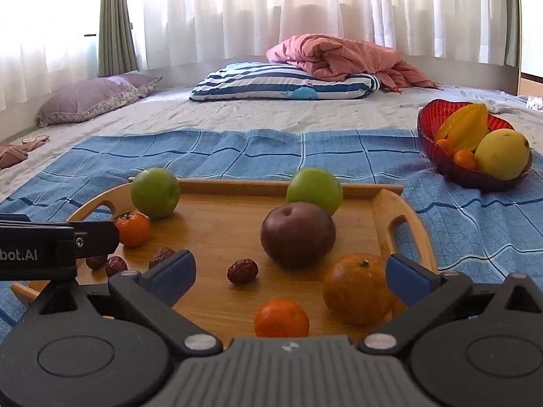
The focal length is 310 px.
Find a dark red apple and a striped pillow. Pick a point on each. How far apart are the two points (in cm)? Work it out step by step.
Dark red apple: pixel (298, 233), depth ~ 24.8 cm
Striped pillow: pixel (241, 80), depth ~ 109.5 cm
Gap across the image ~ 45.0 cm
Depth gap = 109.5 - 24.8 = 84.7 cm
Total distance = sqrt(gap across the image**2 + depth gap**2) = sqrt(45.0**2 + 84.7**2) = 95.9 cm
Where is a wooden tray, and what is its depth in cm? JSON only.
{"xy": [218, 216], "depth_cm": 34.0}
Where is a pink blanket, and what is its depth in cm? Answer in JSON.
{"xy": [328, 58], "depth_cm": 103.5}
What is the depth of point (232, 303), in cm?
22.5
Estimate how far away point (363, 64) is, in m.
1.052
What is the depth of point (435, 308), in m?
0.067
